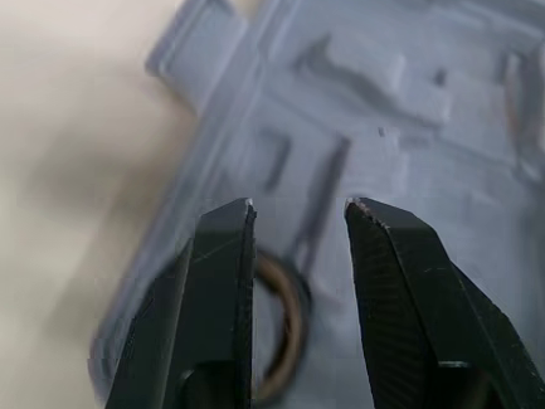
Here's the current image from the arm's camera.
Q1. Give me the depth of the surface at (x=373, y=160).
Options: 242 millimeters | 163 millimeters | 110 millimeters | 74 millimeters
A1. 163 millimeters

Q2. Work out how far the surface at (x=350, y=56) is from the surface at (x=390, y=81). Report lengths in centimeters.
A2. 1.7 centimeters

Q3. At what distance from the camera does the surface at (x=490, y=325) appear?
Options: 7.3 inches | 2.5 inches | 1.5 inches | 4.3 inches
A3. 2.5 inches

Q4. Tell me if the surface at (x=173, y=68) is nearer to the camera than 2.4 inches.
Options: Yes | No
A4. No

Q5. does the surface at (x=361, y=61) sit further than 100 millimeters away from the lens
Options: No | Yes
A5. Yes

